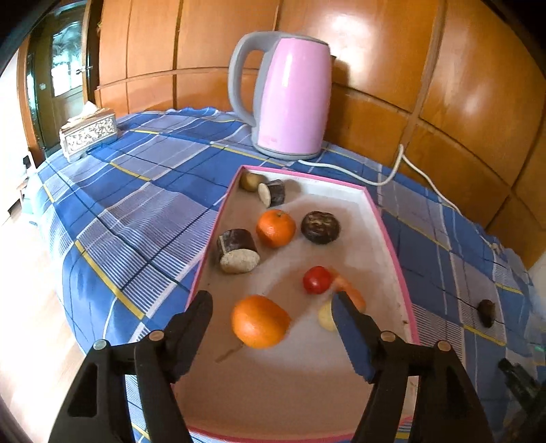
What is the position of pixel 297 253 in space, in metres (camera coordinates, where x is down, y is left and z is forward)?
(0.016, -0.028, 0.218)

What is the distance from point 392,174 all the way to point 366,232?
17.0 cm

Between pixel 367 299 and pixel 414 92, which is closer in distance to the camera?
pixel 367 299

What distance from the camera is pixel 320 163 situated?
1.166ft

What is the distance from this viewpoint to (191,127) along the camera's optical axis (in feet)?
1.530

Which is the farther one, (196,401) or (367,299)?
(367,299)

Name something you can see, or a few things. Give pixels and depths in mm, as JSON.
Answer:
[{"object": "orange", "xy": [260, 322], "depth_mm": 123}]

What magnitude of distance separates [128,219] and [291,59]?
0.338 metres

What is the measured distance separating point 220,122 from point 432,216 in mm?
568

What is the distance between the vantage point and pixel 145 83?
0.571 m

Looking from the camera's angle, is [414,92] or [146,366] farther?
[414,92]

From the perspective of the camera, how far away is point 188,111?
1.904ft

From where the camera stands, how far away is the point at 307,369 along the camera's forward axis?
0.450 feet

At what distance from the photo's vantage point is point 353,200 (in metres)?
0.293

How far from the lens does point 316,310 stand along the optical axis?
17.5 cm

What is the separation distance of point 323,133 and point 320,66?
0.140 m

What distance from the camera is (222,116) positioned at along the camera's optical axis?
0.534m

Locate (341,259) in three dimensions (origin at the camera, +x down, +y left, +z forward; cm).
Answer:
(2.4, -7.7, 21.8)
